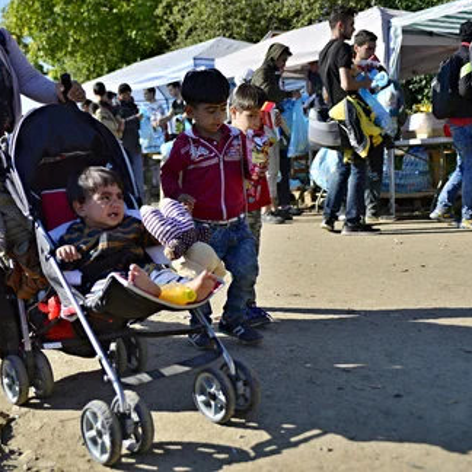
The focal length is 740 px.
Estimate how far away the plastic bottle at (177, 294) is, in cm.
298.4
